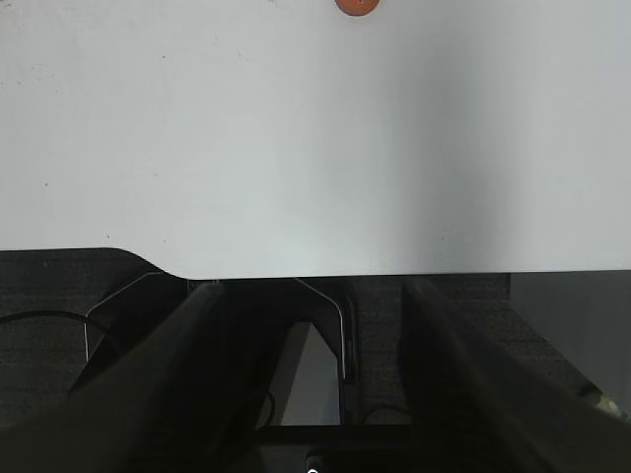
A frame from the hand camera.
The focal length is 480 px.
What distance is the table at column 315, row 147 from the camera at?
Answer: 0.318 metres.
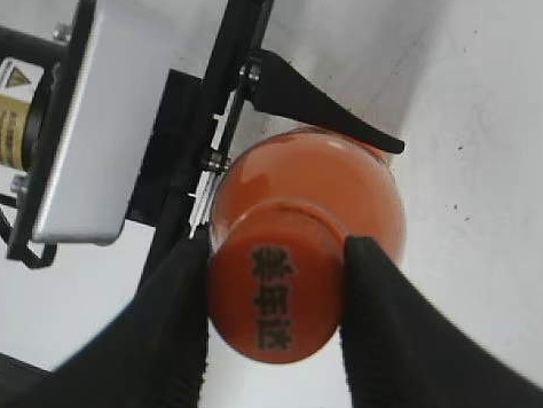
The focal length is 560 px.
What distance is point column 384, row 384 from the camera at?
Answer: 0.086 metres.
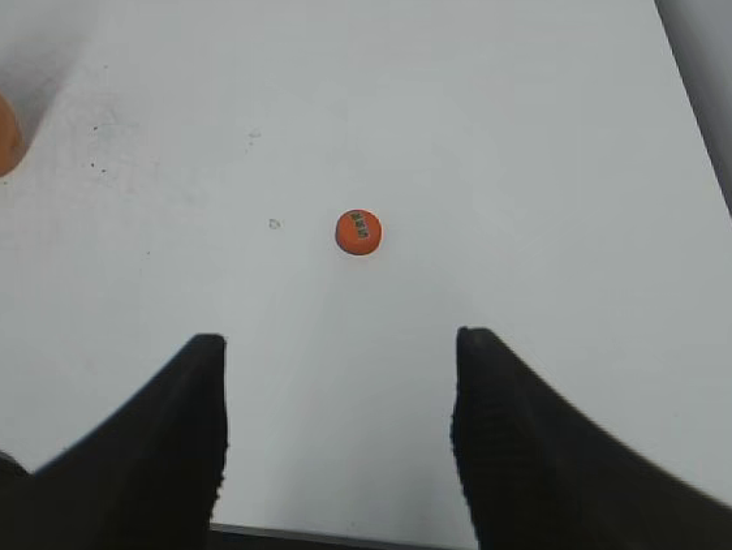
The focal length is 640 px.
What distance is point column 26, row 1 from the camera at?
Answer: 0.512 metres.
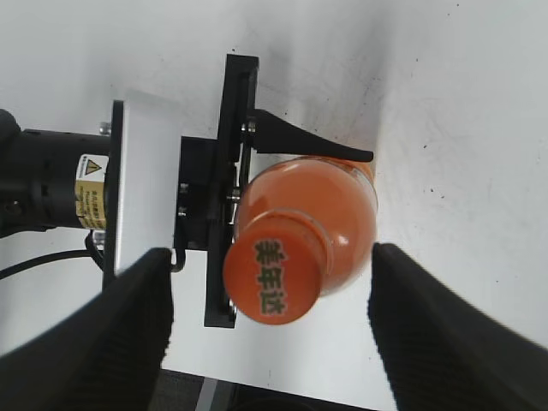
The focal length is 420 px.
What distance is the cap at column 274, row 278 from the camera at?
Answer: 0.117 metres.
